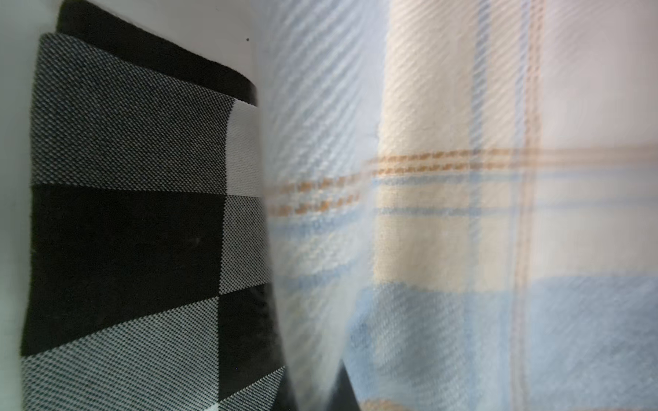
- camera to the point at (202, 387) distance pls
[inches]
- 6.9 in.
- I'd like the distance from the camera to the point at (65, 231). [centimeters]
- 12.1 cm.
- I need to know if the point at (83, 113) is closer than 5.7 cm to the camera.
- No.
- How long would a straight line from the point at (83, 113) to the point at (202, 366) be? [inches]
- 6.7 in.
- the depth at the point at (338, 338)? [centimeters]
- 8.6 cm.
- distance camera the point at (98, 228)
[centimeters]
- 13.2 cm.
